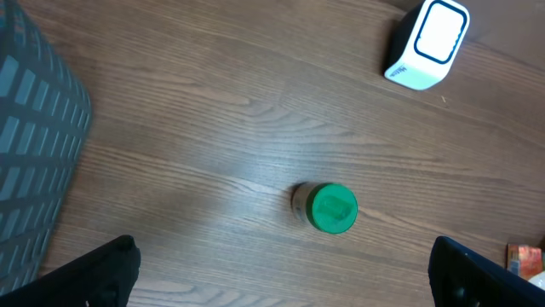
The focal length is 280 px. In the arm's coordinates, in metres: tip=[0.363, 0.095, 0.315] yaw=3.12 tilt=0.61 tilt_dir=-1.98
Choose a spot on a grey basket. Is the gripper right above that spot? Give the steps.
Grey basket: at (44, 95)
Going straight down, the gripper lands at: (217, 199)
Gap right in the picture ≈ -0.151 m
Gap up in the picture ≈ 0.094 m
Picture right, in the arm's axes = (cos(yaw), sin(yaw)) = (cos(3.12), sin(3.12)) = (-1.000, 0.022)
Picture up, in the arm's axes = (-sin(yaw), cos(yaw)) = (-0.022, -1.000)
Move = gap right × picture right + gap up × picture up = -0.151 × (-1.000, 0.022) + 0.094 × (-0.022, -1.000) = (0.149, -0.097) m
Goal = tip + move = (0.363, 0.095) + (0.149, -0.097) = (0.512, -0.002) m
Length of the move = √(0.149² + (-0.097)²) = 0.178 m
Lined up (within 0.02 m)? 0.178 ≥ 0.02, so no
